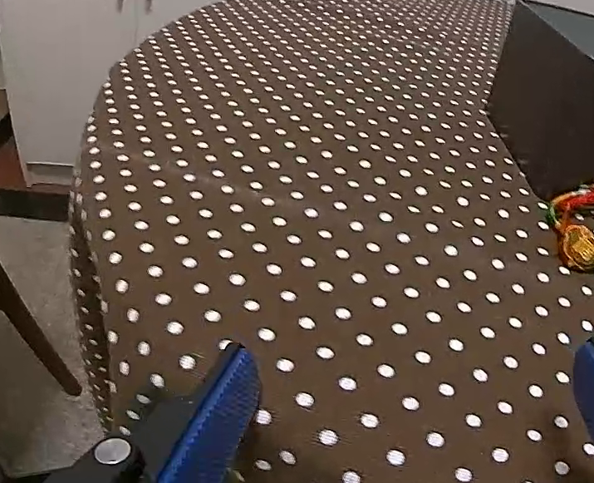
- What's the camera's distance to pixel (294, 411)?
[a] 62.0cm
[b] 21.1cm
[c] 12.3cm
[d] 36.2cm
- c
- Is pixel (451, 115) farther from the camera than pixel (421, 364)?
[a] No
[b] Yes
- b
- Which has more distance from the camera: pixel (7, 389) or pixel (204, 474)?
[a] pixel (7, 389)
[b] pixel (204, 474)
- a
- Depth estimate for pixel (538, 275), please.
[a] 16.5cm
[b] 28.2cm
- a
- Along the viewing direction, how far away is pixel (355, 225)?
[a] 18.1cm
[b] 11.0cm
- a
- Compute the norm of the vector from pixel (451, 115) to pixel (204, 474).
[a] 22.5cm
[b] 47.1cm
[c] 10.8cm
- a
